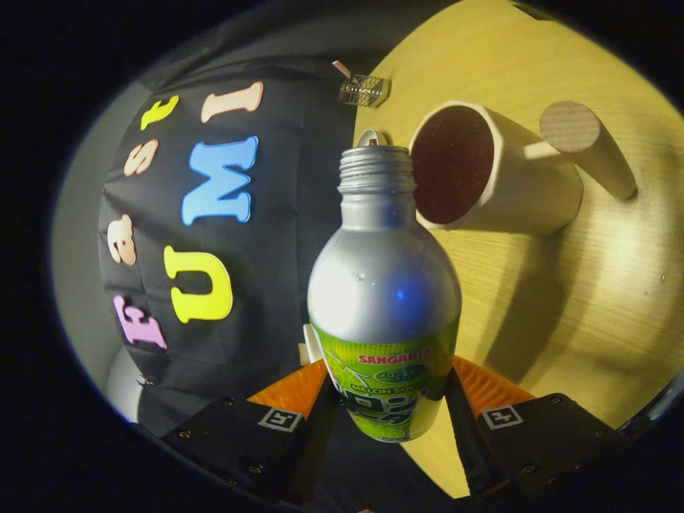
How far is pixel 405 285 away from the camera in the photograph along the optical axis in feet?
0.24

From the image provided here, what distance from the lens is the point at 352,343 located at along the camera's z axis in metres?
0.08

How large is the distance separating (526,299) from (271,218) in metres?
0.74

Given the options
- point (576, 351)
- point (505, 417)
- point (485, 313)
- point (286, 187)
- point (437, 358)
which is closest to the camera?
point (505, 417)

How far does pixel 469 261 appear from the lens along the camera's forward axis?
0.24m

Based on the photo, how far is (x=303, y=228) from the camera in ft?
2.52

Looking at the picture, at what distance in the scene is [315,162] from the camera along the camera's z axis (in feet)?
2.42

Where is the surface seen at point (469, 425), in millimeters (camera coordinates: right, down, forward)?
(42, 73, 54)

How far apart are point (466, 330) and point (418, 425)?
18.9cm

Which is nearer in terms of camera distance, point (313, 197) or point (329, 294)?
point (329, 294)

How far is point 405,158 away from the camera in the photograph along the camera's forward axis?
0.254 feet

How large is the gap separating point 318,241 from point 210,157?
57.4cm

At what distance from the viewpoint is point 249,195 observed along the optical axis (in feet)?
2.41

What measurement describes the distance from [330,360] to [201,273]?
84.9cm

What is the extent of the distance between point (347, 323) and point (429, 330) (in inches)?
1.15

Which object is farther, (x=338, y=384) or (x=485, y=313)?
(x=485, y=313)

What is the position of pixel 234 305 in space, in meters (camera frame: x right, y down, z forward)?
(-0.410, 0.196, 0.787)

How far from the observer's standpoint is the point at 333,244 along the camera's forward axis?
0.09 metres

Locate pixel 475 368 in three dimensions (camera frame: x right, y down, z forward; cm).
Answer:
(7.2, 7.3, 10.1)

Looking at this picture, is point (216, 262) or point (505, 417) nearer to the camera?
point (505, 417)

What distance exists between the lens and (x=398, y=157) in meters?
0.08

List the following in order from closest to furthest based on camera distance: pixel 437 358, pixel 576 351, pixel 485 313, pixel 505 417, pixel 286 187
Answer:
pixel 505 417 → pixel 437 358 → pixel 576 351 → pixel 485 313 → pixel 286 187

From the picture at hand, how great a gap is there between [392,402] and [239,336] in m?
0.88
